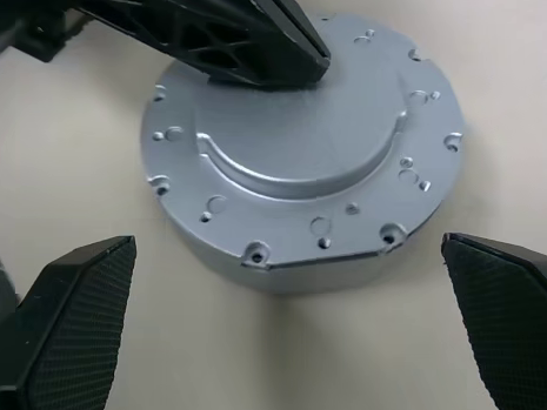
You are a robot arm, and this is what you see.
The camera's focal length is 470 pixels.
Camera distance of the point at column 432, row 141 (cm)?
13.1 cm
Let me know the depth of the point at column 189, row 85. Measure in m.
0.139 m
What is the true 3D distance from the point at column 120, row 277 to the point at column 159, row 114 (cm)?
6.3 cm
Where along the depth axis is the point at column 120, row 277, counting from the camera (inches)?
3.5 in
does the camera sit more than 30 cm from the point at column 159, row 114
No
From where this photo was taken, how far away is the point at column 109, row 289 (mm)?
81 mm
